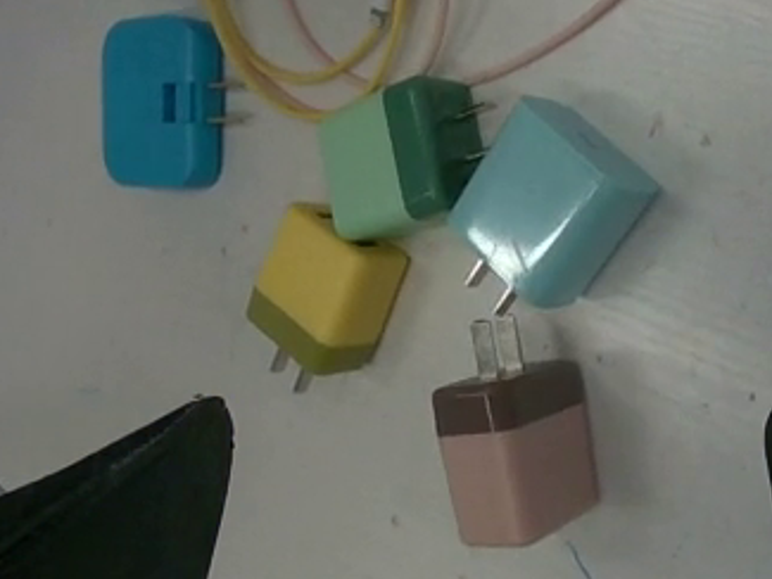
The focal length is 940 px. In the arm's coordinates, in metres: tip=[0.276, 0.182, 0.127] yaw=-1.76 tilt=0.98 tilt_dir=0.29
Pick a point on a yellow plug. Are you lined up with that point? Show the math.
Yellow plug: at (326, 293)
Going straight down, the gripper lands at: (751, 361)
Gap right in the image ≈ -0.126 m
Gap up in the image ≈ 0.017 m
Image right, in the arm's axes = (cos(yaw), sin(yaw)) = (cos(-1.76), sin(-1.76)) = (-0.188, -0.982)
Image up, in the arm's axes = (-sin(yaw), cos(yaw)) = (0.982, -0.188)
Move = gap right · image right + gap up · image up = -0.126 · (-0.188, -0.982) + 0.017 · (0.982, -0.188) = (0.040, 0.121) m
Target = tip + move = (0.276, 0.182) + (0.040, 0.121) = (0.316, 0.303) m
Length of the move = √(0.040² + 0.121²) = 0.127 m
Lined up (within 0.02 m)? 0.127 ≥ 0.02, so no
